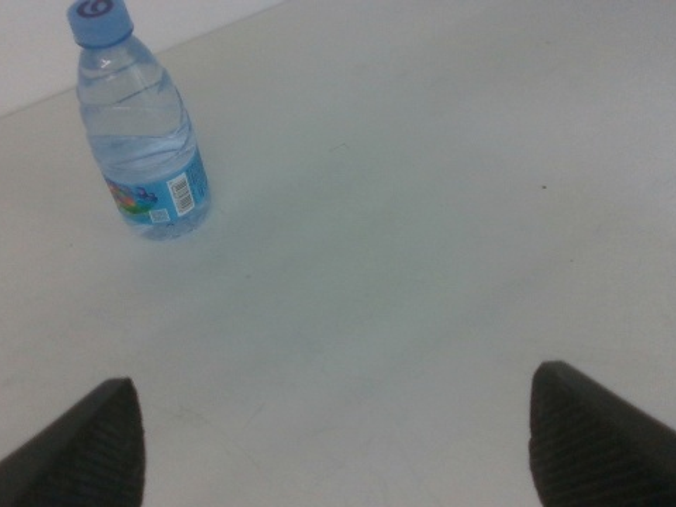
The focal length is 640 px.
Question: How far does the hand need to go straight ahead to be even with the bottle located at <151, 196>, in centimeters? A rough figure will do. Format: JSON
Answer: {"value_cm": 30}

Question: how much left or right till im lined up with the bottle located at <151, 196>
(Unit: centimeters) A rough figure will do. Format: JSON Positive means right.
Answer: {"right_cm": -12}

